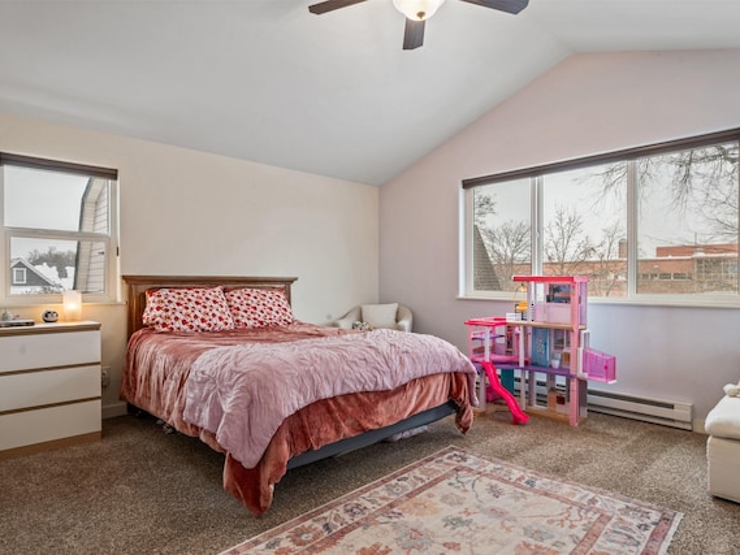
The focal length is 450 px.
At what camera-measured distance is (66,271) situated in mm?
3469

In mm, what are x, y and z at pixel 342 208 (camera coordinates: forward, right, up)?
(5244, -323, 806)

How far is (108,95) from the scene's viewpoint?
10.3 feet

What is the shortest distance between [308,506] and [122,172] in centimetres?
301

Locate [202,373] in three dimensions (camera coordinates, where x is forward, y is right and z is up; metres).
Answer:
(2.33, -0.88, -0.50)

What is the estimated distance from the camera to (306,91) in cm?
362

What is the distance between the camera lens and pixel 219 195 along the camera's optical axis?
13.8ft

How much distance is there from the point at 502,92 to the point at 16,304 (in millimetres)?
4389

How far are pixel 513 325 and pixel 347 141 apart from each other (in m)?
2.36

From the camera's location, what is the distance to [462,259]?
4.82m

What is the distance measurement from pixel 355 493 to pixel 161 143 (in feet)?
10.6

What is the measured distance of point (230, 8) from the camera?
8.82ft

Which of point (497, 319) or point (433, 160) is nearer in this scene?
point (497, 319)

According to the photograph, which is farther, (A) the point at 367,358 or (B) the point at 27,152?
(B) the point at 27,152

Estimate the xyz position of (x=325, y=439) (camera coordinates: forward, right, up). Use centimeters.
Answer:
(224, -22, -82)

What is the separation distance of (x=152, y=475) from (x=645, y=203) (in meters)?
4.02

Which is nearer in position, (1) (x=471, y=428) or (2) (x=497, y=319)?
(1) (x=471, y=428)

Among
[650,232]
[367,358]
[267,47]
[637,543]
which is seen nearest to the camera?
[637,543]

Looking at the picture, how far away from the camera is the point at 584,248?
404 cm

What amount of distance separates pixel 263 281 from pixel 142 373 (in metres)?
1.62

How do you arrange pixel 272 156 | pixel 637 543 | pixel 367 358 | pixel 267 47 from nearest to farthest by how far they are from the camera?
1. pixel 637 543
2. pixel 367 358
3. pixel 267 47
4. pixel 272 156

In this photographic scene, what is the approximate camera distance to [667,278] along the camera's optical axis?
357 cm

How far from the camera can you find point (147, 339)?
10.5 ft
